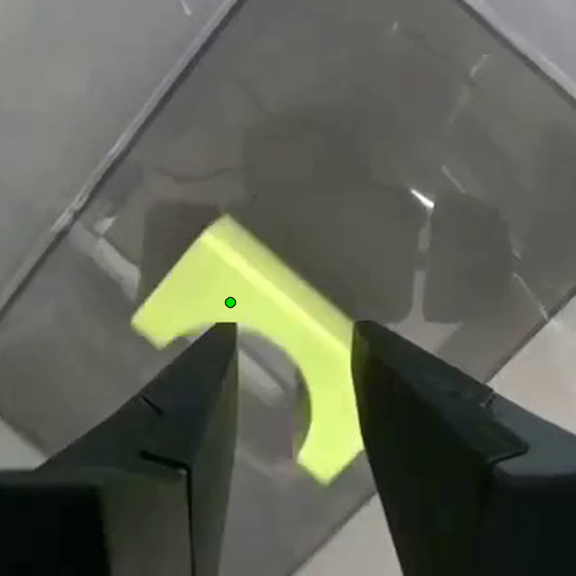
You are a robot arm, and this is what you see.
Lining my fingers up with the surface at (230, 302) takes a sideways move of 16 mm left.
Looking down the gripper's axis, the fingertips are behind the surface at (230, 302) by 22 mm.
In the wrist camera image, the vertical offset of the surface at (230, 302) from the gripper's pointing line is 1 mm up.
